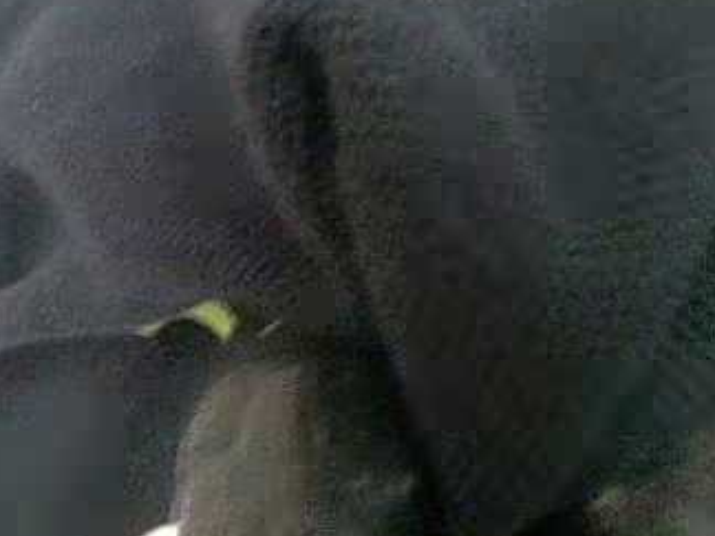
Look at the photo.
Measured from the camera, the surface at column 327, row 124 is 2.4 inches away.
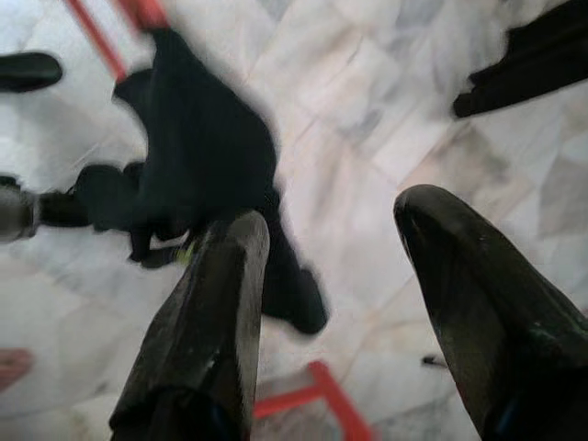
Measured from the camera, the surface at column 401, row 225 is 4.1 inches away.
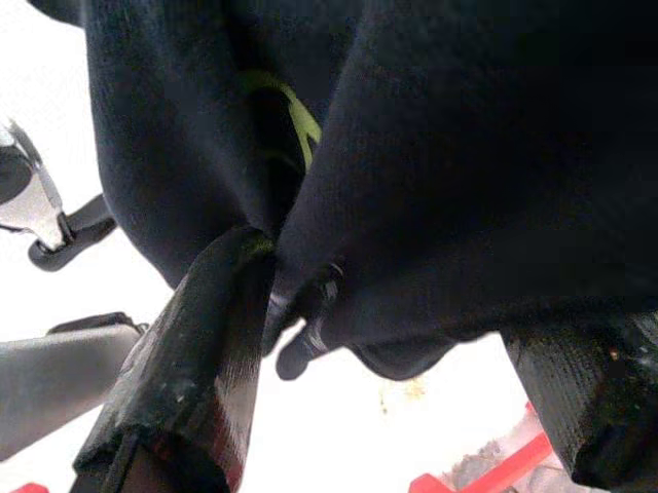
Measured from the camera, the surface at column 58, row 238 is 23.3 inches away.
